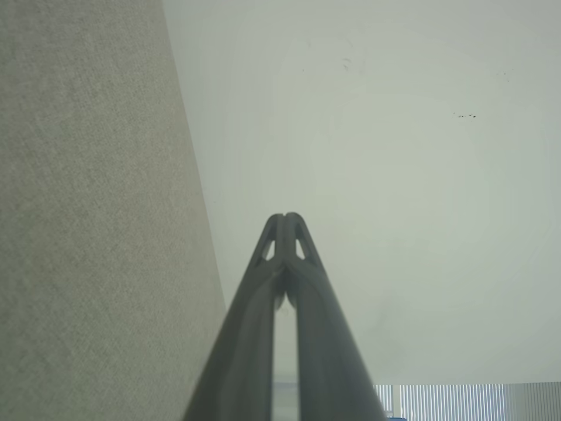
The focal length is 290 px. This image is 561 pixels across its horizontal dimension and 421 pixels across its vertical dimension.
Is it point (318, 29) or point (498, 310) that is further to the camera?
point (498, 310)

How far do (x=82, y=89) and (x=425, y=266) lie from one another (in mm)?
805

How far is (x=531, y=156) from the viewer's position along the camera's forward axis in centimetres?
56.7

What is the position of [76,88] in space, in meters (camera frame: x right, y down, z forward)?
(-0.132, -0.079, 0.186)

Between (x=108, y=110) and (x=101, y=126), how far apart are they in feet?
0.05

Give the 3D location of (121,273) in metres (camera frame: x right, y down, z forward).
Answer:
(-0.126, 0.050, 0.235)

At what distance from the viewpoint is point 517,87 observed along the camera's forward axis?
0.50 m

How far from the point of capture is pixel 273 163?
64.4 centimetres

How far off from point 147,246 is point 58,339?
0.11 meters

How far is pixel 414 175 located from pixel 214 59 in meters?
0.48

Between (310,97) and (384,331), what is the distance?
0.72 m

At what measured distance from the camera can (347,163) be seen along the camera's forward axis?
633mm

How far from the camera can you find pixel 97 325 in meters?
0.21

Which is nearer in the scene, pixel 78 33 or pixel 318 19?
pixel 78 33

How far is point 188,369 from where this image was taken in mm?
380

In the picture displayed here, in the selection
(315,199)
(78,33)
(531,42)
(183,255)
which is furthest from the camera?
(315,199)

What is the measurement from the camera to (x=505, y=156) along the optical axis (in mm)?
576

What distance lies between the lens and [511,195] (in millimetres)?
623

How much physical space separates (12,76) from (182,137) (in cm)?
23.8

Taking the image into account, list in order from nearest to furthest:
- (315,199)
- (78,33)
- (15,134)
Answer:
(15,134), (78,33), (315,199)

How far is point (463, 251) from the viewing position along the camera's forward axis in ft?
2.37

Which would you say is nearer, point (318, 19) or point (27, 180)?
point (27, 180)

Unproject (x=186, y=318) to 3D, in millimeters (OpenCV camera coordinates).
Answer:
(-119, 136, 373)
